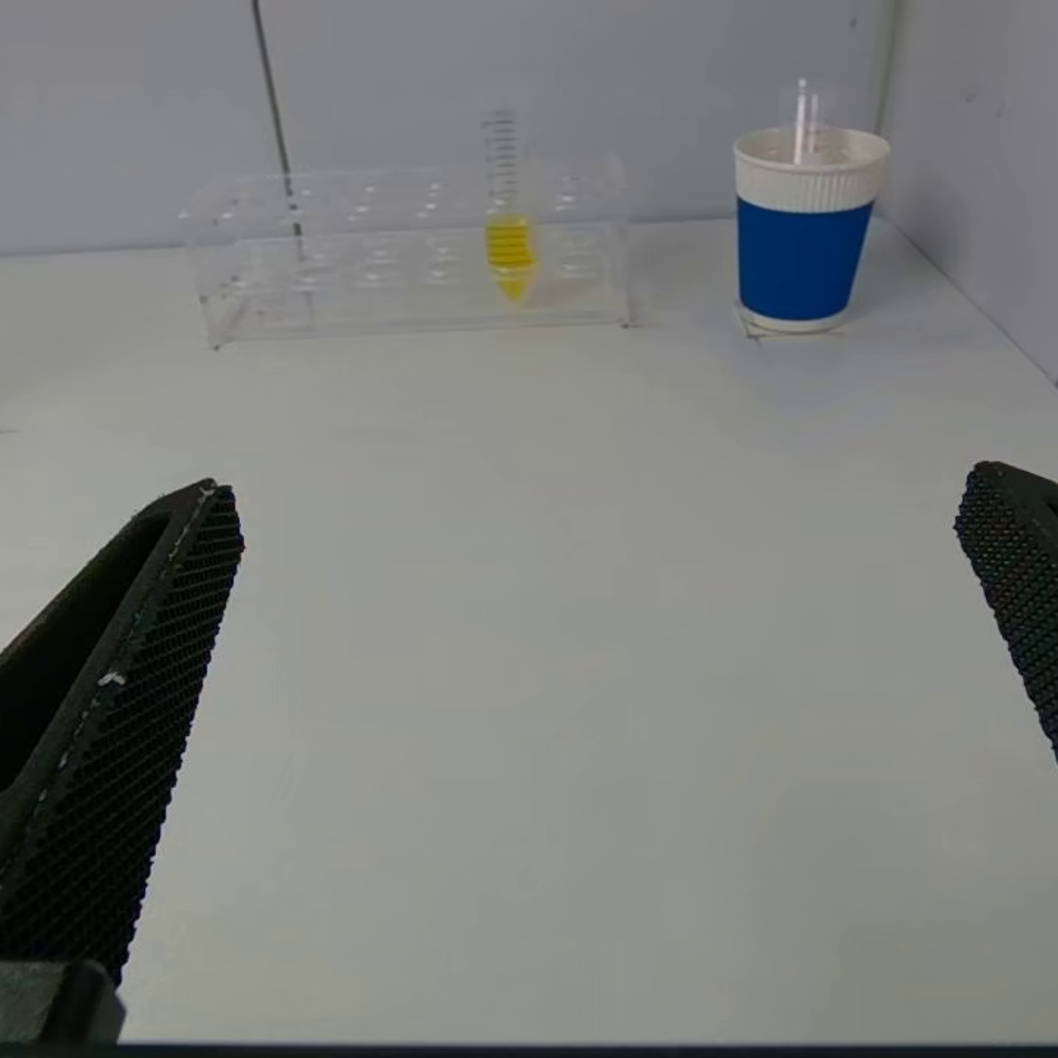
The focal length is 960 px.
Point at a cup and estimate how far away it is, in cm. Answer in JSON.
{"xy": [808, 166], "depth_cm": 45.4}
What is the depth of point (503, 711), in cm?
30.3
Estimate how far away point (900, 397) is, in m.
0.456
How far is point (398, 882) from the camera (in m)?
0.255
